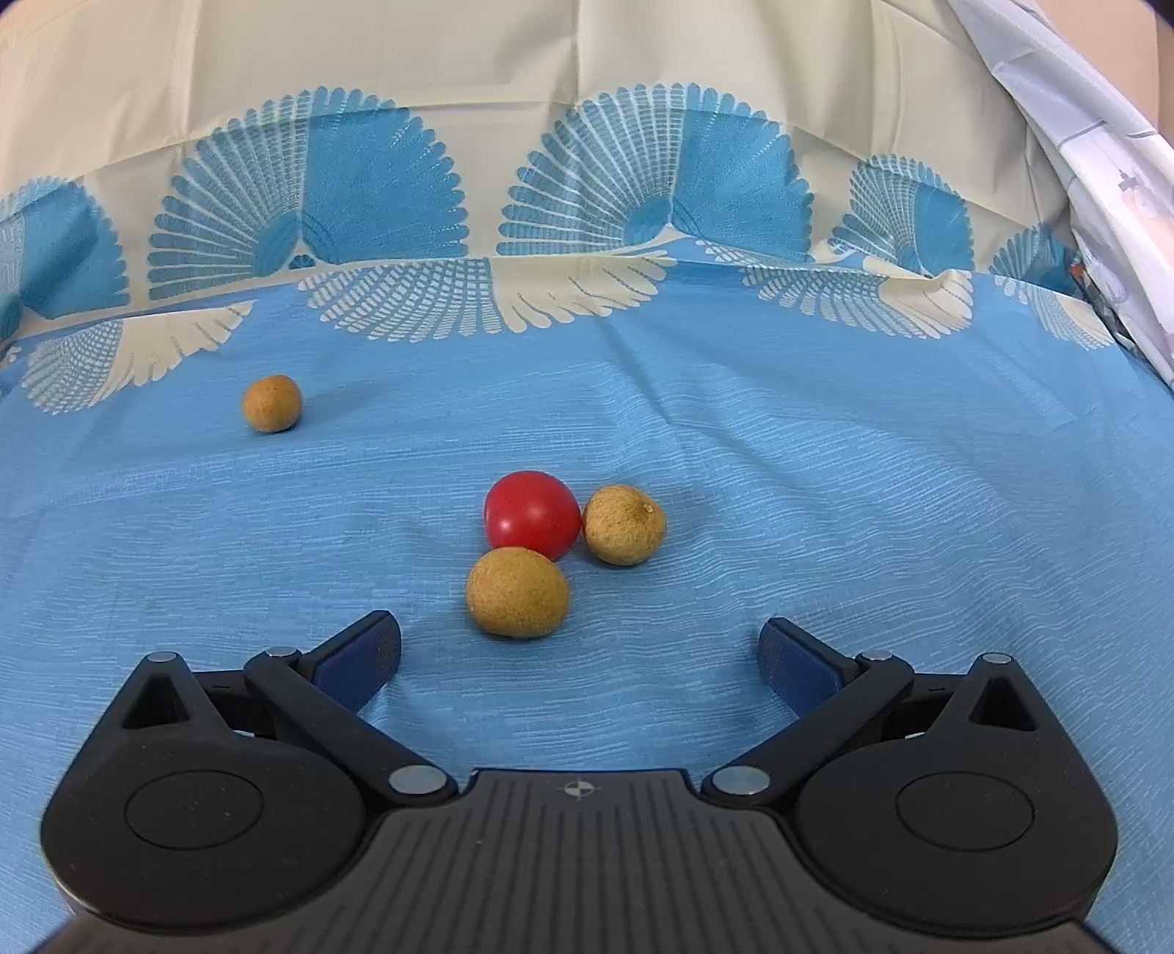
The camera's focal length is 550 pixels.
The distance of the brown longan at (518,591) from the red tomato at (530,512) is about 3.1 centimetres.
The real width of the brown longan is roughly 2.8 centimetres.
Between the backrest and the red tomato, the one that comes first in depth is the red tomato.
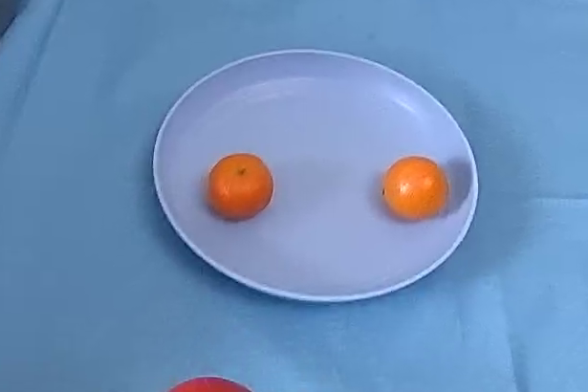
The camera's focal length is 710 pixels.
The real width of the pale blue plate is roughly 19.8 centimetres.
